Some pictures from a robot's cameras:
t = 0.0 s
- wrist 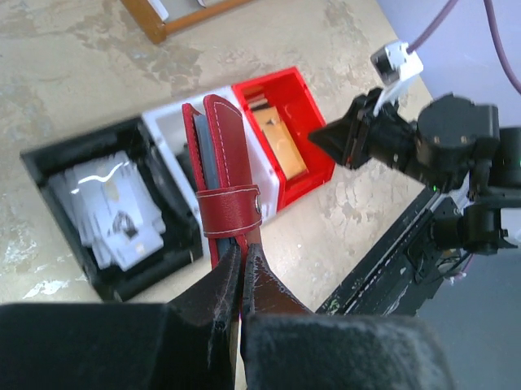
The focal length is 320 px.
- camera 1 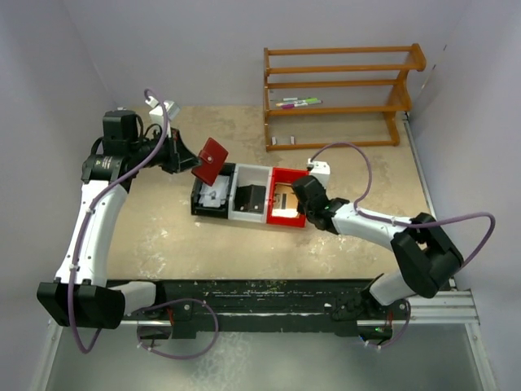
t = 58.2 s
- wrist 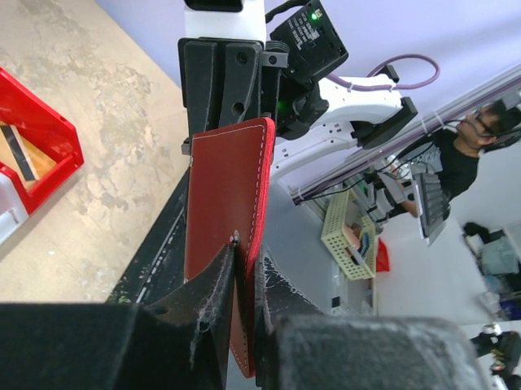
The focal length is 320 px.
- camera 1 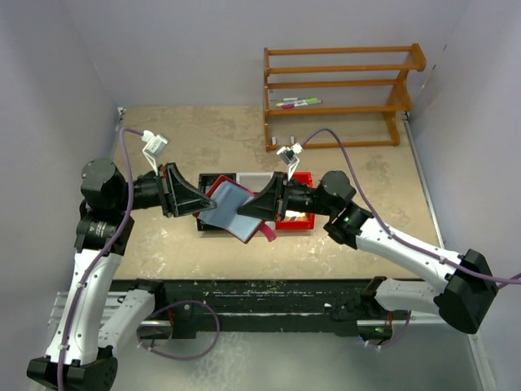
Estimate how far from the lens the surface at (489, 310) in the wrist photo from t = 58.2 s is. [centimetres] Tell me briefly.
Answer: Roughly 239.0 centimeters.
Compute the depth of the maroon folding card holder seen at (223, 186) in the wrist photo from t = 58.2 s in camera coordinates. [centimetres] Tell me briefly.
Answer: 14.9 centimeters, roughly.
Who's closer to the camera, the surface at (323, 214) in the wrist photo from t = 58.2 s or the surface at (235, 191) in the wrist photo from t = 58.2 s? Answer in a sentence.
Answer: The surface at (235, 191) in the wrist photo from t = 58.2 s is in front.
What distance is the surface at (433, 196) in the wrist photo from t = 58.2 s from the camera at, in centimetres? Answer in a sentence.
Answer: The depth is 80.7 centimeters.
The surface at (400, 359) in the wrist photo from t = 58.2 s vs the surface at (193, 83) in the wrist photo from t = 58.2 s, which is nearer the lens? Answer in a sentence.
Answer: The surface at (400, 359) in the wrist photo from t = 58.2 s is the nearer one.
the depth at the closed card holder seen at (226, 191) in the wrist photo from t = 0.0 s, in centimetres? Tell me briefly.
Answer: Close to 13.6 centimeters.
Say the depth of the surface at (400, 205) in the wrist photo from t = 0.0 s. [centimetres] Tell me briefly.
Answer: Roughly 63.0 centimeters.
